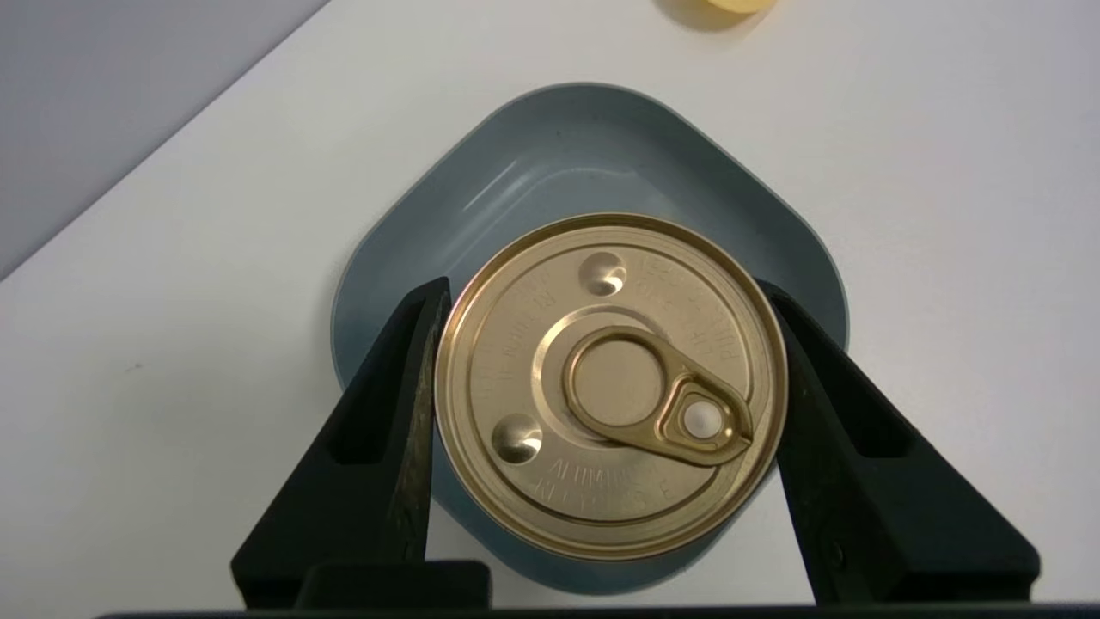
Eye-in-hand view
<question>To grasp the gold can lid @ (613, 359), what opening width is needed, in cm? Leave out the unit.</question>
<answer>6.2</answer>
